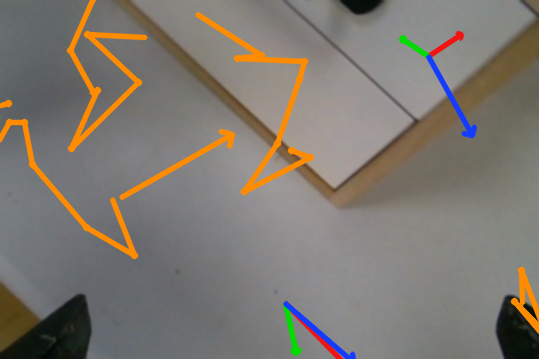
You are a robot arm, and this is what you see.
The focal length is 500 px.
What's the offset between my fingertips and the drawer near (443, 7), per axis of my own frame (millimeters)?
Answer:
75 mm to the right, 36 mm up and 144 mm forward.
